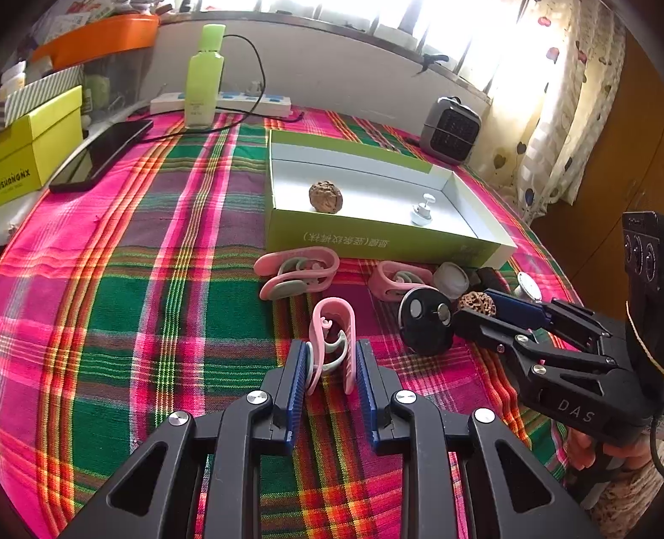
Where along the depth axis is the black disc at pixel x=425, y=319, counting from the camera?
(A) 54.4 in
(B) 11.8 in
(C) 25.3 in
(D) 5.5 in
(D) 5.5 in
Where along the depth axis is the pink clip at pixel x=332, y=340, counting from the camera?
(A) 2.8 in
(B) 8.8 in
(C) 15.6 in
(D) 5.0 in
(D) 5.0 in
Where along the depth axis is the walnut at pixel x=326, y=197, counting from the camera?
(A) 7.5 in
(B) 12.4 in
(A) 7.5 in
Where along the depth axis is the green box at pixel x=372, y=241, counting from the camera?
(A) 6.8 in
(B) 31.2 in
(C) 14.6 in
(A) 6.8 in
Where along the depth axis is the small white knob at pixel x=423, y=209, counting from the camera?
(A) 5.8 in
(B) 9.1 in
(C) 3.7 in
(B) 9.1 in
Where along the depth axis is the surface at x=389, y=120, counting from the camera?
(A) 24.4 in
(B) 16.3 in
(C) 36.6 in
(A) 24.4 in
